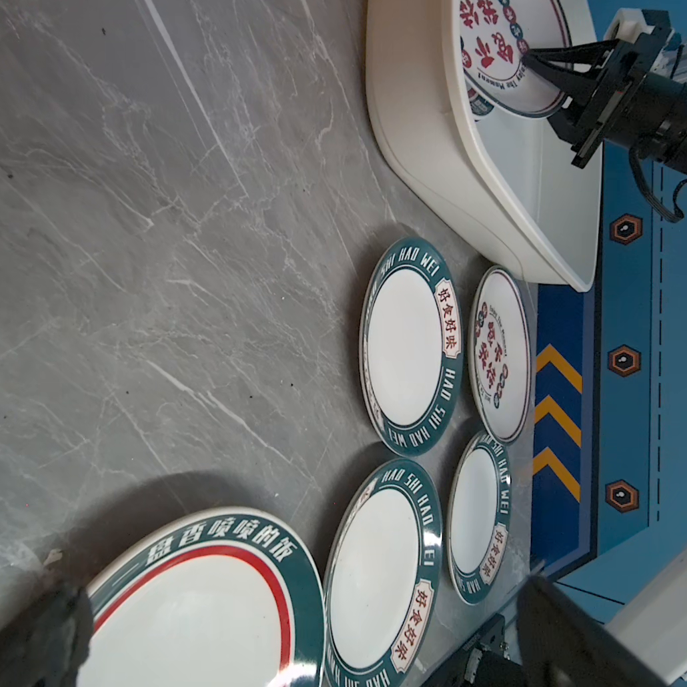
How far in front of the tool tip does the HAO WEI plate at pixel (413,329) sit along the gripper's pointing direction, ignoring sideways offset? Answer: 31.9 centimetres.
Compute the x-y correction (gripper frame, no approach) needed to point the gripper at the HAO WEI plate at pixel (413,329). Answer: Right: 10.9 centimetres, down: 8.5 centimetres.
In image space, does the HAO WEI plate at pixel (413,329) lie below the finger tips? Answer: No.
